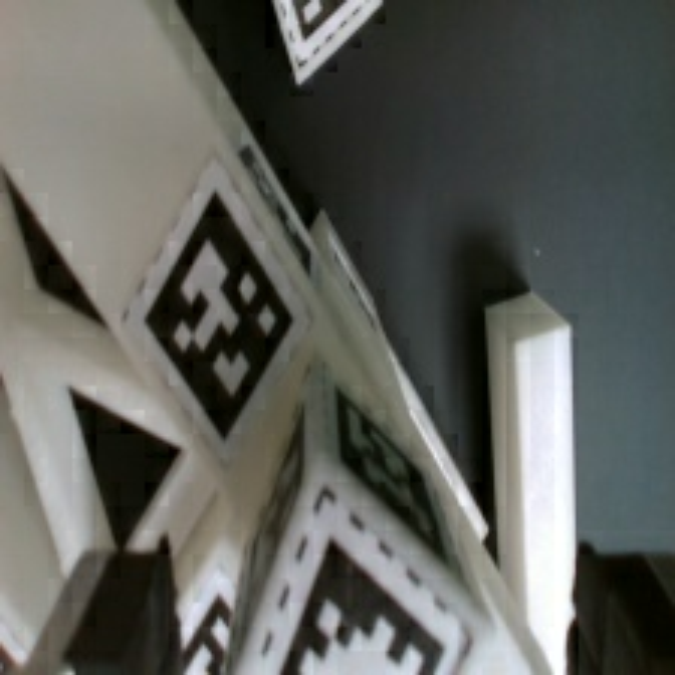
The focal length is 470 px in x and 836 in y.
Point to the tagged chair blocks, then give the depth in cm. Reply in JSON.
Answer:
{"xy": [227, 302], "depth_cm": 9.2}

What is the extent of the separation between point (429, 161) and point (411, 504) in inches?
4.99

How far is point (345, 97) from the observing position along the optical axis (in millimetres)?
185

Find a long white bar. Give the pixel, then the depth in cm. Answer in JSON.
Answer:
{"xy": [531, 453], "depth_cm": 17.9}

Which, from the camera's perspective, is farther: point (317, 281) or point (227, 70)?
point (227, 70)

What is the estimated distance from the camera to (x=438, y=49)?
7.27 inches

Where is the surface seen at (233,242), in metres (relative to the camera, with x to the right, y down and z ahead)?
(-0.021, -0.010, 0.090)

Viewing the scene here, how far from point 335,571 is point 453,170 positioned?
14.4 cm

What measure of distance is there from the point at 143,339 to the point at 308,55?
85mm

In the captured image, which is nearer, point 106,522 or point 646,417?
point 106,522

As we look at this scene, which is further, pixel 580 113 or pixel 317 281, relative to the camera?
pixel 580 113

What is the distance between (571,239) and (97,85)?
0.596ft

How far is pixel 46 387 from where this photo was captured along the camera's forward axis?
105 mm

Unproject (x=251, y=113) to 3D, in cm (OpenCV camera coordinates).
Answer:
(-3.5, -4.7, 18.2)

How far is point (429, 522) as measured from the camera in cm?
7.9

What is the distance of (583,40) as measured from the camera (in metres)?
0.189

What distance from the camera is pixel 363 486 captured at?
0.227ft

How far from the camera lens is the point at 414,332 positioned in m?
0.202

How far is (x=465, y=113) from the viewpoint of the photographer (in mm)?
189
